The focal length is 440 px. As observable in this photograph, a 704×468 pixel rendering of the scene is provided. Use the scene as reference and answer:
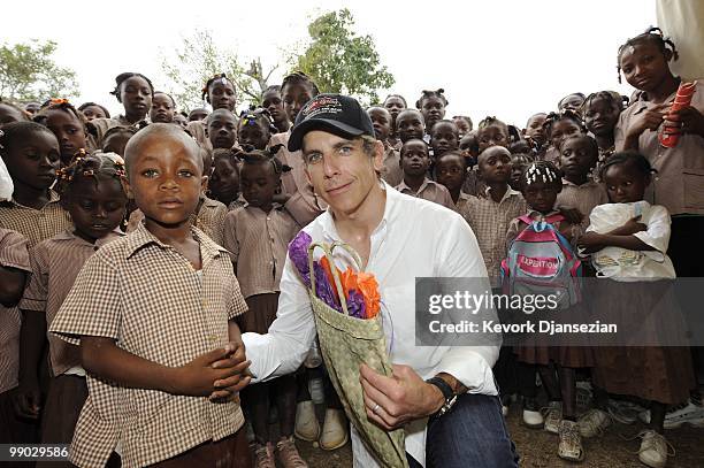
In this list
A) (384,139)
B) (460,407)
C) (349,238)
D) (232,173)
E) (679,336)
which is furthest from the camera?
(384,139)

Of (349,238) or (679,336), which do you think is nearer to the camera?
(349,238)

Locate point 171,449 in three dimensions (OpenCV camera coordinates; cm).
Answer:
(-62, 74, 152)

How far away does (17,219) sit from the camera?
93.6 inches

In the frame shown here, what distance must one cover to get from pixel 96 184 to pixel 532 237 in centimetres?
269

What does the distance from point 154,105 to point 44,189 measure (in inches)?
113

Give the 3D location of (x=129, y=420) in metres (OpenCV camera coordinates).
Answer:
(-0.78, 0.65, 1.53)

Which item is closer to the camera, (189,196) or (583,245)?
(189,196)

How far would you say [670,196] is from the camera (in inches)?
120

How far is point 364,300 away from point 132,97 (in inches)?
161

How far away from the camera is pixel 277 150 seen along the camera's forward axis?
376 centimetres

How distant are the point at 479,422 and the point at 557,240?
1.86 meters

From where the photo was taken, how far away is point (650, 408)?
9.96ft

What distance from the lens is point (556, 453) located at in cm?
297

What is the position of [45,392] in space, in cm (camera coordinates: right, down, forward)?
(-161, 84, 232)

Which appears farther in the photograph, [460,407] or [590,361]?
[590,361]

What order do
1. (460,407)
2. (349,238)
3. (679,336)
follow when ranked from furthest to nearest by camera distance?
(679,336) → (349,238) → (460,407)

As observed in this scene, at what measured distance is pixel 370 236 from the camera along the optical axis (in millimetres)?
1817

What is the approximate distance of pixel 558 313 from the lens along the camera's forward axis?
3.10 metres

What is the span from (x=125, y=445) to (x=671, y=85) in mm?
4037

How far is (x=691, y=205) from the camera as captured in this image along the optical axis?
9.77 feet

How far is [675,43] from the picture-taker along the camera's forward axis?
348 centimetres

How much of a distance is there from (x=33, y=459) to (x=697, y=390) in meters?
4.32
